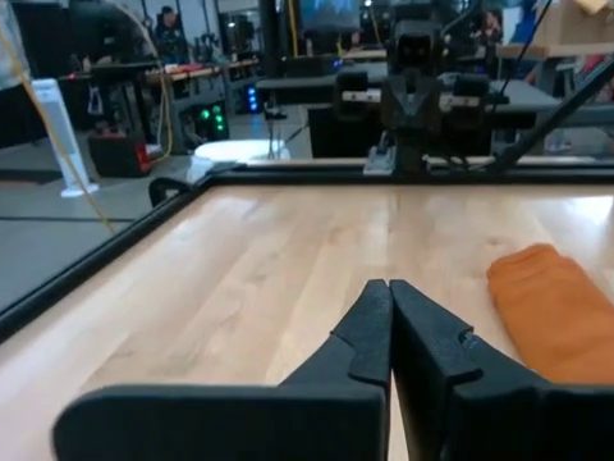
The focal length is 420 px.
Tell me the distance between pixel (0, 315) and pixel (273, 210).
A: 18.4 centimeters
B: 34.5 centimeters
B
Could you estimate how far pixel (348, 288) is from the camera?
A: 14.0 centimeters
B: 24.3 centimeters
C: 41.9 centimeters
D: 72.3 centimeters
C
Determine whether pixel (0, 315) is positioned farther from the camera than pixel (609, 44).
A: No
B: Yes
A
